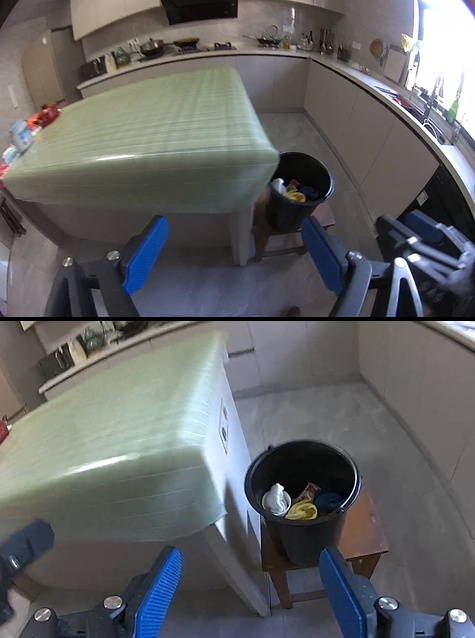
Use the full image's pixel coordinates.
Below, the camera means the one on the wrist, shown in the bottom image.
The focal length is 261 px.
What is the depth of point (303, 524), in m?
0.455
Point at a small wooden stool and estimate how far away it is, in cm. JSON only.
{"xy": [364, 534], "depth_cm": 64.9}
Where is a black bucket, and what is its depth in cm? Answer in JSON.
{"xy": [303, 500], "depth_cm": 63.1}
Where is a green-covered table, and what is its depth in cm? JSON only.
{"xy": [106, 454], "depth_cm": 37.3}
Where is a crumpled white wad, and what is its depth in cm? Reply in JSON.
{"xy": [277, 499], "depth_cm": 57.7}
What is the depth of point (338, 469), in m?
0.569
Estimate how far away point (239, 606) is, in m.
1.005
